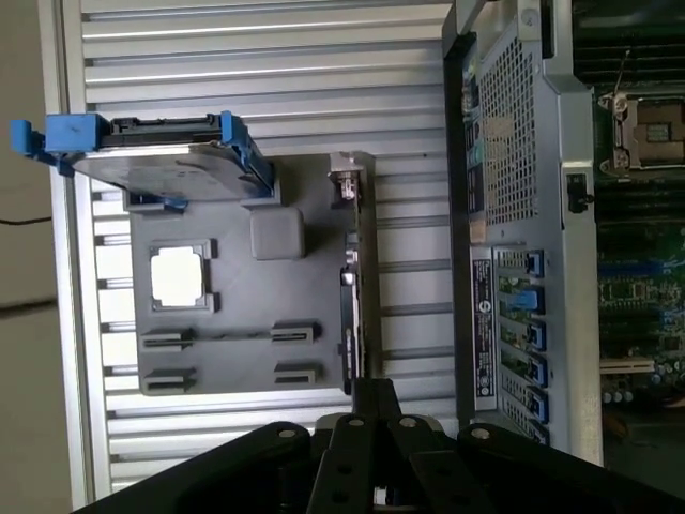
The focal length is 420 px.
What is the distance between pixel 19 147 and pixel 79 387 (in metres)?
0.253

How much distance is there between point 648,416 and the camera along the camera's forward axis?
34.4 cm

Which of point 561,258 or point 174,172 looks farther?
point 174,172

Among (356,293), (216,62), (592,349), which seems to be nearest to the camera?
(592,349)

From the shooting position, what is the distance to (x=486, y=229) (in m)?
0.318

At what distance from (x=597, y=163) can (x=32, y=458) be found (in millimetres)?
1551

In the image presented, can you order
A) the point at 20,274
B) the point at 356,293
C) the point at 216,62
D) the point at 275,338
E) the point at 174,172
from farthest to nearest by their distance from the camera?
the point at 20,274 > the point at 216,62 > the point at 275,338 > the point at 356,293 > the point at 174,172

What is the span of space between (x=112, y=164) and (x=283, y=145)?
6.55 inches

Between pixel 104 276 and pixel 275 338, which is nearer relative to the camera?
pixel 275 338

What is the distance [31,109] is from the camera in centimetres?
117.9

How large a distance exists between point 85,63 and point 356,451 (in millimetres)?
428

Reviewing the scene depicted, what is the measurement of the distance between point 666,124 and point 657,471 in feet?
0.904

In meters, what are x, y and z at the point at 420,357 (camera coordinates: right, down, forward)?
(0.070, 0.086, 0.383)

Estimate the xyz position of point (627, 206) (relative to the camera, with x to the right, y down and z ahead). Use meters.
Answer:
(0.242, -0.047, 0.356)

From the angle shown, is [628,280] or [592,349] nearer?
[592,349]

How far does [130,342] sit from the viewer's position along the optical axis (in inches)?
14.90

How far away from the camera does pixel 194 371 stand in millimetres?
373

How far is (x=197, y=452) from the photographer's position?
1.253 feet

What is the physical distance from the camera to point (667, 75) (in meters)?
0.356

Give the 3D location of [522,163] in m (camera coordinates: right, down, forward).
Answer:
(0.107, -0.058, 0.250)

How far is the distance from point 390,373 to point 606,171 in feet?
0.835

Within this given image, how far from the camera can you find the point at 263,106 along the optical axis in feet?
1.237

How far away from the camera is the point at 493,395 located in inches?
14.30
